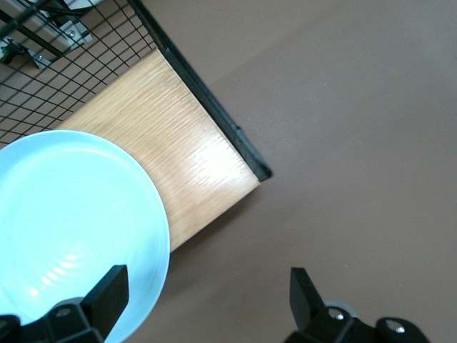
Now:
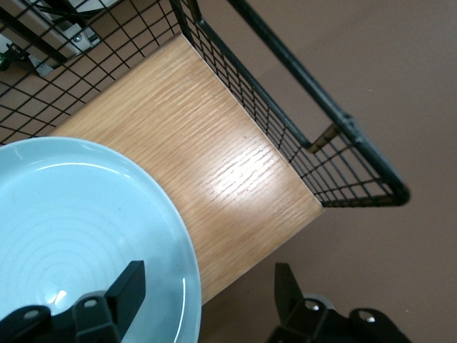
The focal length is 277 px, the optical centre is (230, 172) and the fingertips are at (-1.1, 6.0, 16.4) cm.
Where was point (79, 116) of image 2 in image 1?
[80, 113]
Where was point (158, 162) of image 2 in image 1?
[140, 148]
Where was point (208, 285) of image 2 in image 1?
[176, 236]
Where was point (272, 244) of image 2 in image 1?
[222, 207]
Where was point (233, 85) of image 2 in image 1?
[195, 91]
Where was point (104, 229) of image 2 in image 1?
[103, 198]
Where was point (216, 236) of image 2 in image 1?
[182, 201]
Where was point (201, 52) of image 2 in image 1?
[171, 65]
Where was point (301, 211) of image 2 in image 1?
[243, 184]
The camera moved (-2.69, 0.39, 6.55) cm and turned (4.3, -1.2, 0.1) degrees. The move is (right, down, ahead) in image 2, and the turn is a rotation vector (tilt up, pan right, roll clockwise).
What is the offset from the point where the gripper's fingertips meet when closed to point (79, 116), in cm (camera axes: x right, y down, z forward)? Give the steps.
Match in image 1: (80, 113)
Lens distortion: small
With the camera's turn undone = (80, 113) rotated by (-4.3, 1.2, -0.1) degrees = (89, 135)
Shift in y = 135 − 116 = 19 px
Pixels from centre = 135 − 172 = -37 px
Depth = (focal length × move down − pixels from centre × move ahead) ÷ shift = (277 × 0.39 − (-37) × 6.55) ÷ 19 = (108.03 − (-242.35)) ÷ 19 = 350.38 ÷ 19 = 18.4 cm
Right of the camera = (x − centre x) × depth ÷ focal length = (79 − 230) × 18.4 ÷ 277 = -10.0 cm
Down from the camera = (y − centre y) × depth ÷ focal length = (116 − 172) × 18.4 ÷ 277 = -3.7 cm
Offset = (right, down, depth) − fingertips = (-10.0, -3.7, 18.4) − (-1.1, 6.0, 16.4) = (-8.9, -9.7, 2.0) cm
Would closing now pinch that exact spot? no
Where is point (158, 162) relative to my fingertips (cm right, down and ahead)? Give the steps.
Match in image 1: (140, 148)
Lens distortion: small
With the camera's turn undone = (140, 148) rotated by (-4.3, 1.2, -0.1) degrees = (147, 169)
Shift in x = 147 − 158 = -11 px
Pixels from centre = 147 − 230 = -83 px
Depth = (focal length × move right − pixels from centre × move ahead) ÷ shift = (277 × (-2.69) − (-83) × 6.55) ÷ (-11) = (-745.13 − (-543.65)) ÷ (-11) = -201.48 ÷ (-11) = 18.3 cm
Right of the camera = (x − centre x) × depth ÷ focal length = (158 − 230) × 18.3 ÷ 277 = -4.8 cm
Down from the camera = (y − centre y) × depth ÷ focal length = (162 − 172) × 18.3 ÷ 277 = -0.7 cm
Offset = (right, down, depth) − fingertips = (-4.8, -0.7, 18.3) − (-1.1, 6.0, 16.4) = (-3.7, -6.7, 1.9) cm
Would closing now pinch that exact spot? no
